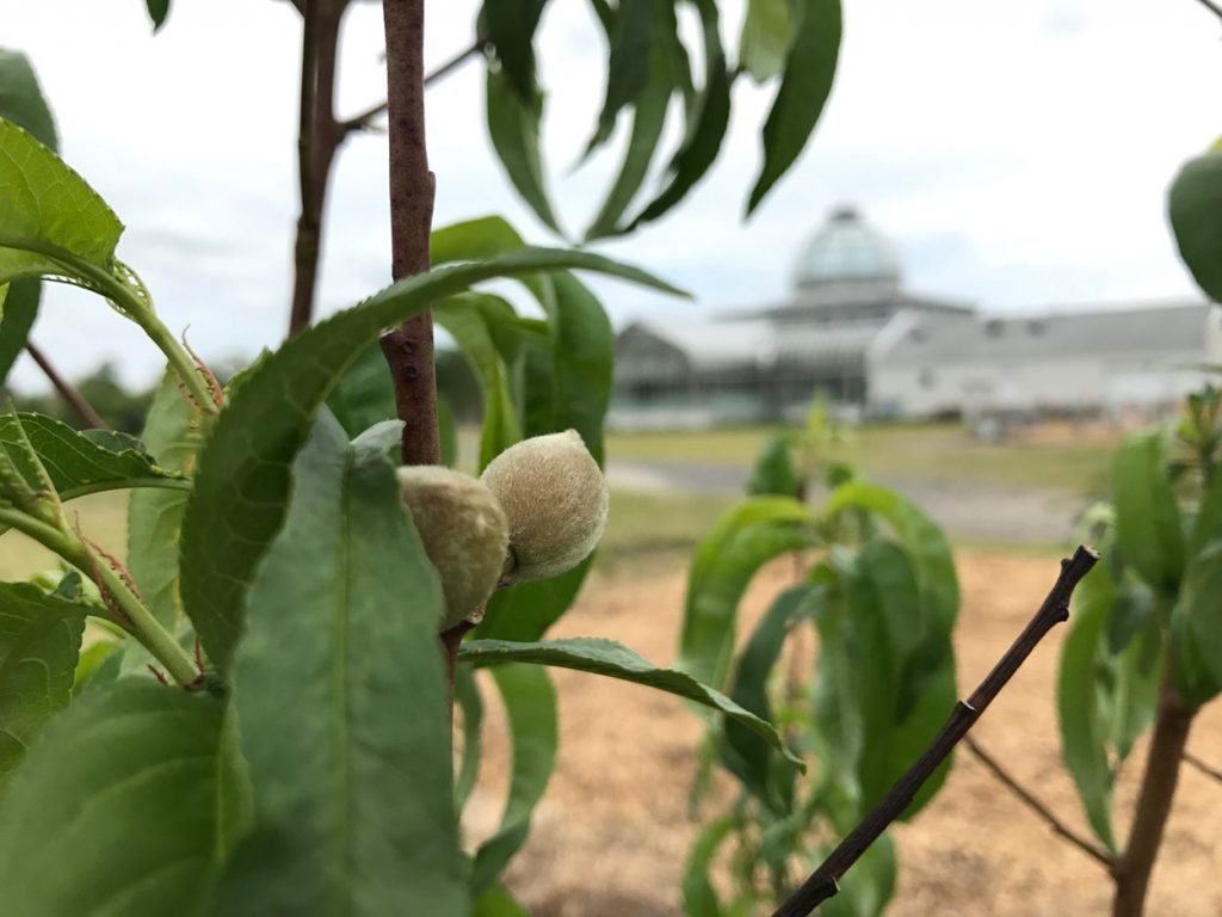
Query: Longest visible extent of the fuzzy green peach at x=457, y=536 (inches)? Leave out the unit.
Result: 1.2
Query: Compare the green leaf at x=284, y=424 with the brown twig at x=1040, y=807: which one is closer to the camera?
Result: green leaf
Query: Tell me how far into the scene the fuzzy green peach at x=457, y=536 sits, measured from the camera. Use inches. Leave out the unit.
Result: 12.8
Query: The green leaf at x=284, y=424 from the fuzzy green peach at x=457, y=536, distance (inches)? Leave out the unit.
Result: 1.6
